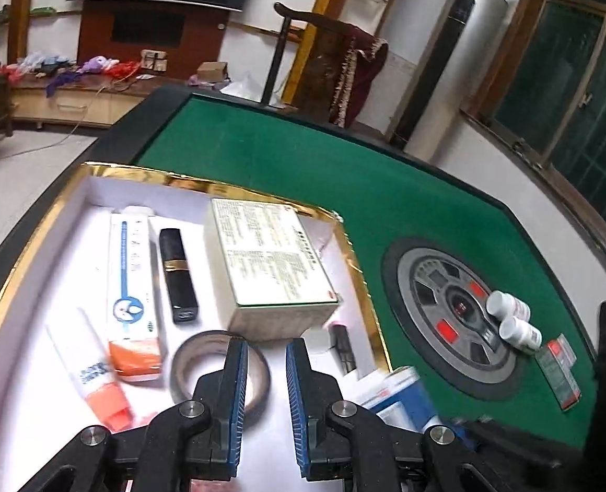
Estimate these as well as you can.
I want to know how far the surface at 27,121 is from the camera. 1.456 m, roughly.
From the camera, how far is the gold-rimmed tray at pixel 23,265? It's 0.130 m away.
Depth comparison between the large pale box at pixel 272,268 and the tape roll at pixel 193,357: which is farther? It would be the large pale box.
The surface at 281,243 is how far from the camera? Around 0.217 m.
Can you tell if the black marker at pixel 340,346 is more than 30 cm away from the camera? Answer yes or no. No.
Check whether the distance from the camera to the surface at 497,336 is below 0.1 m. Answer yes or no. No.
